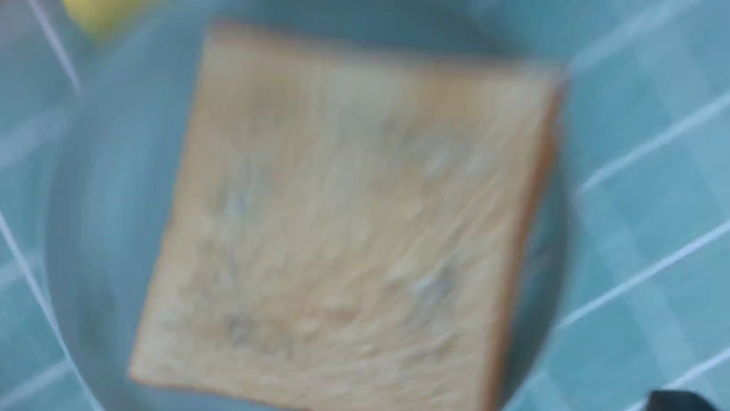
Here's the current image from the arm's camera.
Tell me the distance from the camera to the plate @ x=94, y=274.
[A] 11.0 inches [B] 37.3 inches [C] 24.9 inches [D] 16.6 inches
[A] 11.0 inches

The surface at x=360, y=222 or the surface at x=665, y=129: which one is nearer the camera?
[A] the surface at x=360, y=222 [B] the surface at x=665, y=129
[A] the surface at x=360, y=222

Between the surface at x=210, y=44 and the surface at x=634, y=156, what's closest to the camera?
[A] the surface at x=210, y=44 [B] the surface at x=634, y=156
[A] the surface at x=210, y=44

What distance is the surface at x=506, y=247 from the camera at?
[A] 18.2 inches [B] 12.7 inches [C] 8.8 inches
[C] 8.8 inches

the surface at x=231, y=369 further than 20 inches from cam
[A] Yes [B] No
[B] No

